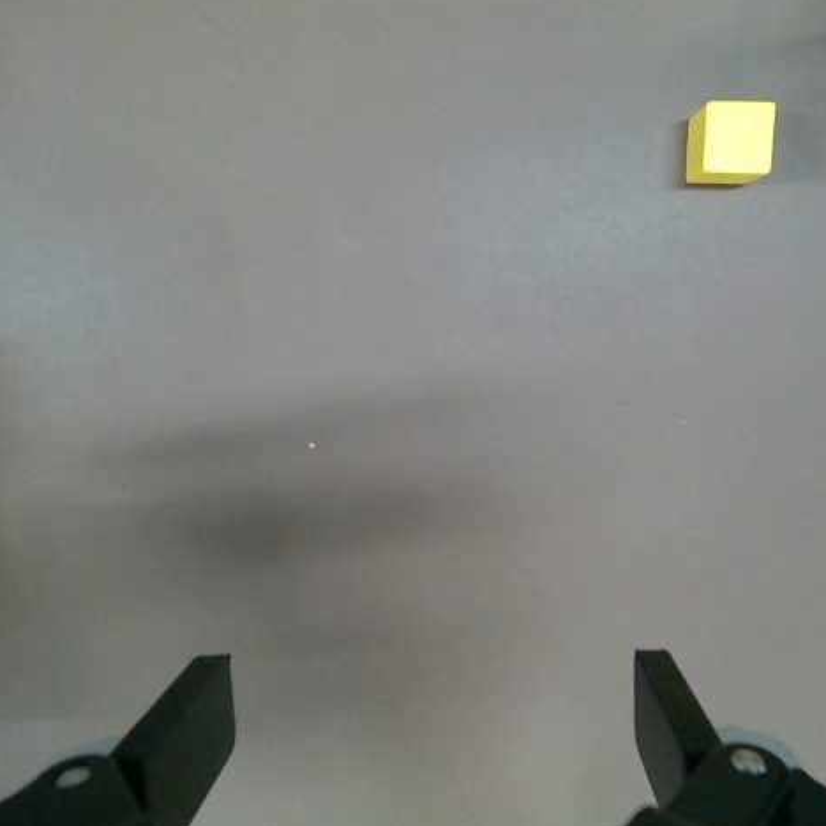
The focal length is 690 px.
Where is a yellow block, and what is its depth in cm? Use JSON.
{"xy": [728, 131], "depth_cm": 48.6}
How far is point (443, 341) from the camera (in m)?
0.564
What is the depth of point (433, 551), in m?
0.595
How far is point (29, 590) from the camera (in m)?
0.614
